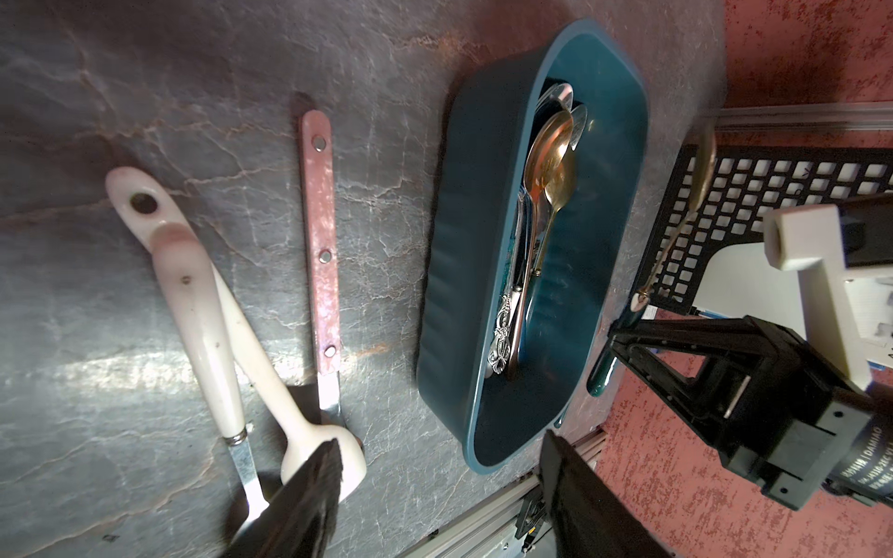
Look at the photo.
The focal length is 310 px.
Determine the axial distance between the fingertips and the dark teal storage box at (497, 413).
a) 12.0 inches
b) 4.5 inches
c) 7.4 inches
b
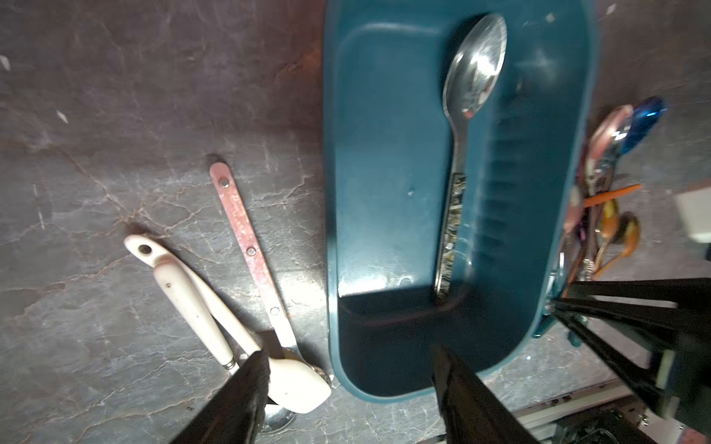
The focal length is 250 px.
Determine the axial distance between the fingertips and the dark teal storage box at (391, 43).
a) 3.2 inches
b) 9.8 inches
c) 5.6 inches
c
